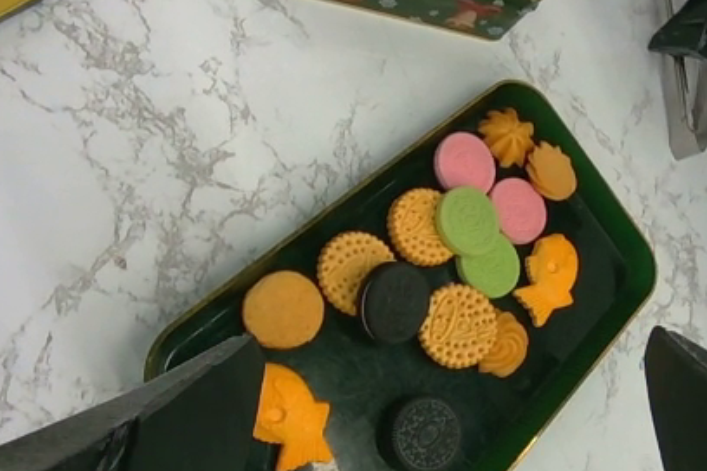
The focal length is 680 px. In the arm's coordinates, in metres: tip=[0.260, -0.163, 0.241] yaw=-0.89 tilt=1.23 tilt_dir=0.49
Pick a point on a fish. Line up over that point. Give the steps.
Fish: pixel (290, 419)
Spot straight below the gripper: (240, 419)
Gap right in the image ≈ 0.021 m
Gap up in the image ≈ -0.001 m
Image right, in the arm's axes = (cos(yaw), sin(yaw)) = (cos(-0.89), sin(-0.89)) = (0.629, -0.777)
Image up, in the arm's axes = (-sin(yaw), cos(yaw)) = (0.777, 0.629)
Move = gap right × image right + gap up × image up = 0.021 × (0.629, -0.777) + (-0.001) × (0.777, 0.629) = (0.012, -0.017) m
Target = tip + move = (0.260, -0.163) + (0.012, -0.017) = (0.272, -0.180) m
Distance to move = √(0.012² + (-0.017)²) = 0.021 m
Already lined up (within 0.02 m)? 0.021 ≥ 0.02, so no
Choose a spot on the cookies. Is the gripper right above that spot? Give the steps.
Cookies: pixel (489, 267)
Spot straight below the gripper: (240, 419)
Gap right in the image ≈ 0.141 m
Gap up in the image ≈ 0.097 m
Image right, in the arm's axes = (cos(yaw), sin(yaw)) = (cos(-0.89), sin(-0.89)) = (0.629, -0.777)
Image up, in the arm's axes = (-sin(yaw), cos(yaw)) = (0.777, 0.629)
Move = gap right × image right + gap up × image up = 0.141 × (0.629, -0.777) + 0.097 × (0.777, 0.629) = (0.164, -0.049) m
Target = tip + move = (0.260, -0.163) + (0.164, -0.049) = (0.424, -0.212) m
Distance to move = √(0.164² + (-0.049)²) = 0.171 m
Lined up (within 0.02 m)? 0.171 ≥ 0.02, so no
